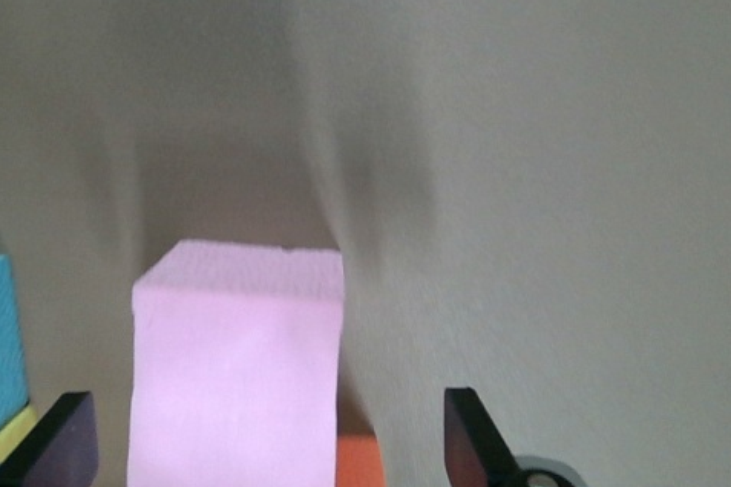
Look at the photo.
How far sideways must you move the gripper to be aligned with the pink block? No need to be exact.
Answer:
1 cm left.
